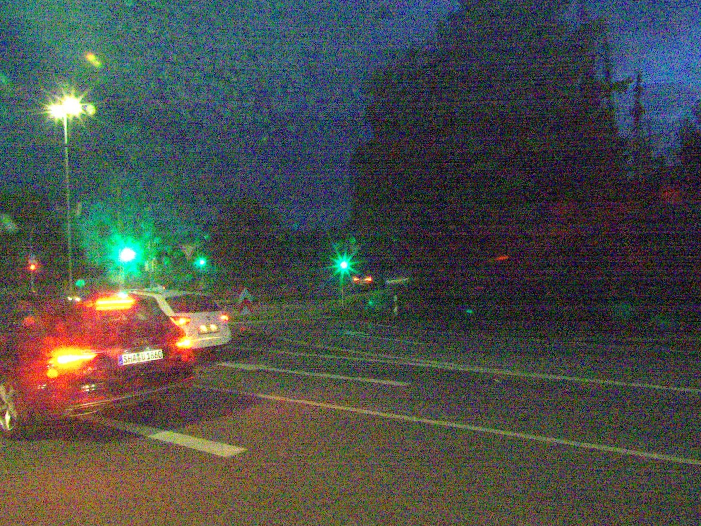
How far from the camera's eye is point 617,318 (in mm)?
15400

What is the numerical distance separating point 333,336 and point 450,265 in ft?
33.2

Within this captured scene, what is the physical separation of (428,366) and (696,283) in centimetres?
1075

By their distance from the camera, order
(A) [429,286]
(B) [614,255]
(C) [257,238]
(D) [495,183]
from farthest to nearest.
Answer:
(C) [257,238], (A) [429,286], (D) [495,183], (B) [614,255]

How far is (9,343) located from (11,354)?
236 mm

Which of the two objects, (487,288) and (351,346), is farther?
(487,288)

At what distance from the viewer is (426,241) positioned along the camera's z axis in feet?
80.8

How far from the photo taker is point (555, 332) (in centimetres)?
1576

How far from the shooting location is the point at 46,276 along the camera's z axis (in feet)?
168

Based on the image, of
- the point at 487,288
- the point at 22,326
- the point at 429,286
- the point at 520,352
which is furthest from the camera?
the point at 429,286

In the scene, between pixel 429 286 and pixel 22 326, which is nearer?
pixel 22 326

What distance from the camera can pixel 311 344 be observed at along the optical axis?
40.5ft

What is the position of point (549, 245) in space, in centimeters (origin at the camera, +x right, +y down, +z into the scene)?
(726, -61, 1747)

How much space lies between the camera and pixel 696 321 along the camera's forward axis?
46.8ft

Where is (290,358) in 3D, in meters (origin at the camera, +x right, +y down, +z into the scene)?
(-1.25, 1.92, 9.94)

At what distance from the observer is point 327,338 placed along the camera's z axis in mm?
13578

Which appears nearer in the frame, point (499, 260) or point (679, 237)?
point (679, 237)

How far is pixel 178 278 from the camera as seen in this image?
2113 inches

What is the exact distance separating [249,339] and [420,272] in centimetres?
1433

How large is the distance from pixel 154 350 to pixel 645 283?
15535 mm

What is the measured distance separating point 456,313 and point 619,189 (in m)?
7.59

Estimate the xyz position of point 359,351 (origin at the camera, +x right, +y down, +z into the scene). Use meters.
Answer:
(0.21, 1.95, 10.90)

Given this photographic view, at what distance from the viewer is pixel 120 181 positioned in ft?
57.1
